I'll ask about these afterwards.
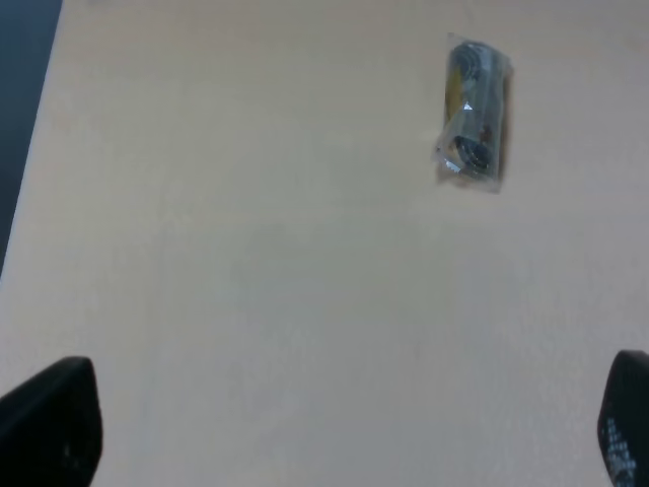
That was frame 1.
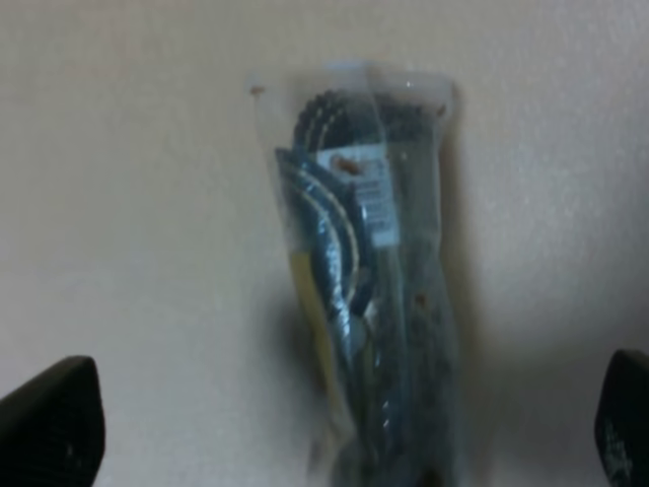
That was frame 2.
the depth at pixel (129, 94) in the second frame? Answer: About 18.3 centimetres.
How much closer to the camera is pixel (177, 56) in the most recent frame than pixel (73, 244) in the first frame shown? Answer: 23.2 centimetres.
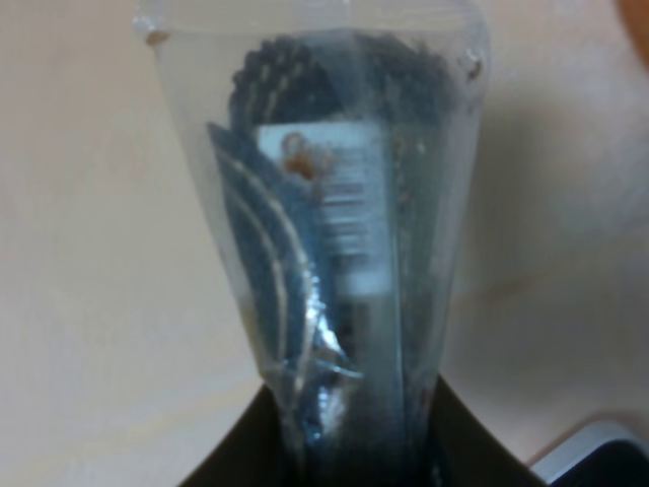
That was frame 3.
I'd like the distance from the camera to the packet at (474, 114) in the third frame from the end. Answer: About 42.4 centimetres.
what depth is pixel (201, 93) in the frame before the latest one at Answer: About 18.0 centimetres.
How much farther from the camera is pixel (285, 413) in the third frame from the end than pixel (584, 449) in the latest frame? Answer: 12.1 centimetres.
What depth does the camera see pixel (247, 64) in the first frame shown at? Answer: About 48.5 centimetres.
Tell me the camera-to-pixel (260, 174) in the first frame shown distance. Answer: About 44.1 centimetres.
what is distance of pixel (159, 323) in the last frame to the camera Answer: About 23.4 centimetres.
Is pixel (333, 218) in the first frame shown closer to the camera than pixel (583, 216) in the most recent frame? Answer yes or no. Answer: No.
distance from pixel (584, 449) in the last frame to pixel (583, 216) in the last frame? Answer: About 9.0 centimetres.
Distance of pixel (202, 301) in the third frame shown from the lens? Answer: About 23.5 centimetres.
